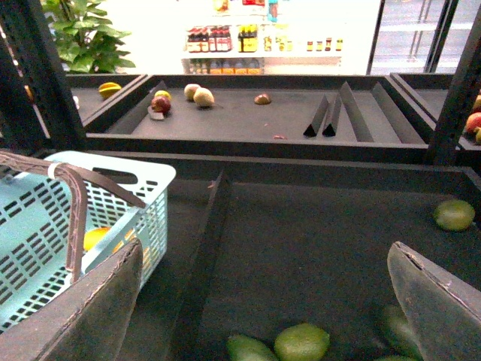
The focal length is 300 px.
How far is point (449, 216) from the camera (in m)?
0.645
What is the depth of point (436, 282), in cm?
7.8
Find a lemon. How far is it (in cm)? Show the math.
Location: (301, 342)
Endpoints: (275, 342), (329, 342)
Size in pixels = 329 - 275 = 54 px
True size ~ 7.8 cm
Depth = focal length * true size / size in pixels = 300 * 7.8 / 54 = 43.3 cm
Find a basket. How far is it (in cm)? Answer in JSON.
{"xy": [40, 256], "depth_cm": 57.3}
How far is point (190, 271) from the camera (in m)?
0.484
